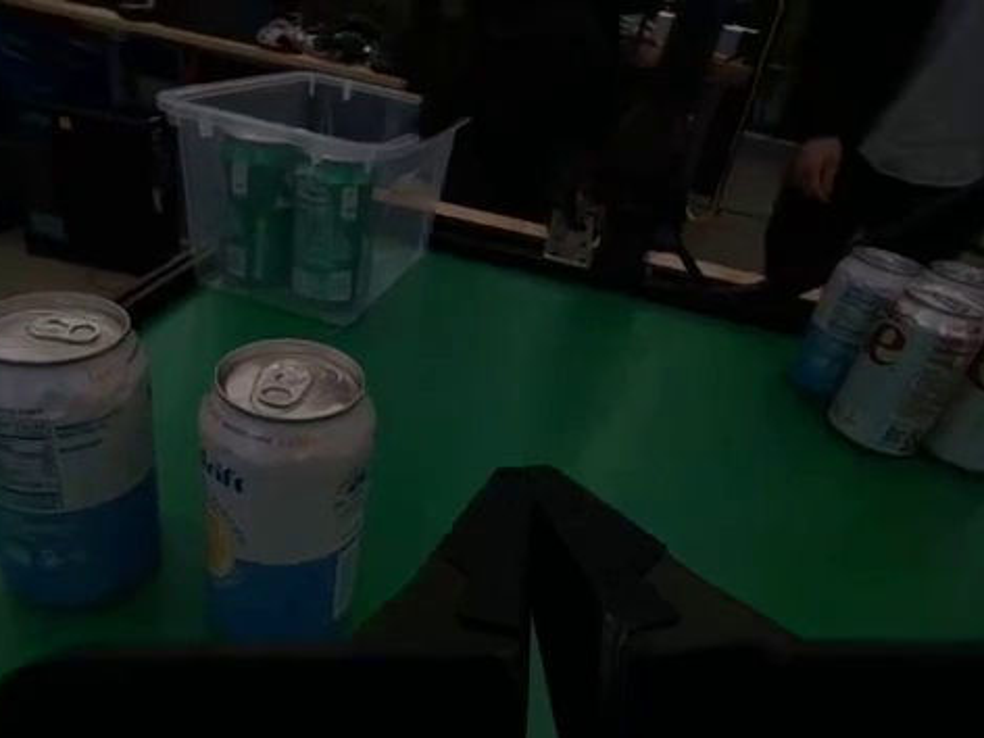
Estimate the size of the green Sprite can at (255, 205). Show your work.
True size ≈ 11.7 cm
Edges: (249, 284), (261, 138)
Size in pixels = √((261 − 249)² + (284 − 138)²) = 146 px
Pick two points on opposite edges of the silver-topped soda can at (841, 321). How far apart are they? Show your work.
True size ≈ 12.6 cm
Edges: (798, 384), (890, 252)
Size in pixels = √((890 − 798)² + (384 − 252)²) = 161 px
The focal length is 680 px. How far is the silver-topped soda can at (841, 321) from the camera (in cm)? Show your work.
Distance = focal length × true size / size in pixels = 680 × 12.6 / 161 = 53.2 cm
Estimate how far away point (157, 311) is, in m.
0.517
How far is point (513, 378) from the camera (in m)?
0.522
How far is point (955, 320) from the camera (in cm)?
46.1
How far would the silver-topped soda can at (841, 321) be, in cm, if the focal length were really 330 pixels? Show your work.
Distance = focal length × true size / size in pixels = 330 × 12.6 / 161 = 25.8 cm
